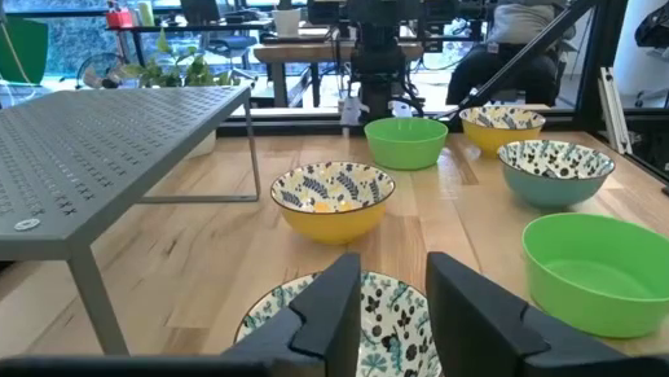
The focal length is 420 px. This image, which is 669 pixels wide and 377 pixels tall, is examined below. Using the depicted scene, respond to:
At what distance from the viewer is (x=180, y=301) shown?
35.3 centimetres

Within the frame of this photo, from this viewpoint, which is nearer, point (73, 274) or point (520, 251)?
point (73, 274)

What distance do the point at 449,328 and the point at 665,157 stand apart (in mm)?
828

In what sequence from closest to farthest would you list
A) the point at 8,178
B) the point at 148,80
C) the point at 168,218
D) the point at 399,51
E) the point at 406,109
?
1. the point at 8,178
2. the point at 168,218
3. the point at 148,80
4. the point at 399,51
5. the point at 406,109

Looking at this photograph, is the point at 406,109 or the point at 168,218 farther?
the point at 406,109

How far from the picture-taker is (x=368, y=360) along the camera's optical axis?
265 millimetres

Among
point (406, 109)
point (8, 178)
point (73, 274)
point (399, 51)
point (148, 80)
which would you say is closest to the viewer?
point (73, 274)

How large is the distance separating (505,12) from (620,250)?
97.60 inches

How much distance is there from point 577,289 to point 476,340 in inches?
9.66

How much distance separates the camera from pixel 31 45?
3993 millimetres

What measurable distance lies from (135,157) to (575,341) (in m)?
0.276

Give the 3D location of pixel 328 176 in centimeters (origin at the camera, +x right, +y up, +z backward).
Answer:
(-0.7, 1.3, -46.6)

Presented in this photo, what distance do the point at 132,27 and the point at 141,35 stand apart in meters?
0.096

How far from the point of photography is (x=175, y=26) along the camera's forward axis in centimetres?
360.1

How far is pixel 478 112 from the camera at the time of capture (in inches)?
25.78

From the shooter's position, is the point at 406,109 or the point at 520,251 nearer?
the point at 520,251

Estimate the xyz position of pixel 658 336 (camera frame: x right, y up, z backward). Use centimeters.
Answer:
(23.3, -10.6, -28.4)

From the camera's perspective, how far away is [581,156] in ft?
1.573

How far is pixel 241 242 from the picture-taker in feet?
1.417

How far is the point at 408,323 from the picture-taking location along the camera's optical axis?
0.256m

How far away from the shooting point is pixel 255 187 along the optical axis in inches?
20.41

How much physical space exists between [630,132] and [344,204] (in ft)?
1.834

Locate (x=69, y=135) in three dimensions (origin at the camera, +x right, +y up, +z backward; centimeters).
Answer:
(-19.9, 4.0, -32.5)
